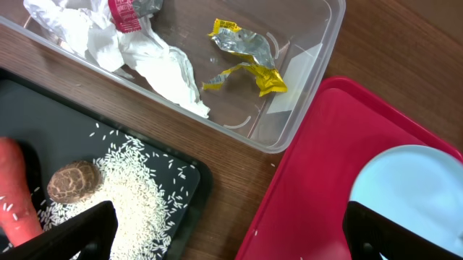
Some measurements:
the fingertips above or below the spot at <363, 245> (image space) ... above
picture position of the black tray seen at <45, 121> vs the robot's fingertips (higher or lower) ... higher
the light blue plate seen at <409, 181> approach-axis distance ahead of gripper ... 21.5 cm
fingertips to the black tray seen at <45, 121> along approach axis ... 16.5 cm
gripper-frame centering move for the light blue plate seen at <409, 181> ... 27.2 cm to the right, 15.4 cm down
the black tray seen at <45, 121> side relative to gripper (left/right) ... left
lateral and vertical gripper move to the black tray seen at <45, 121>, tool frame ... 20.6 cm to the left, 3.2 cm down
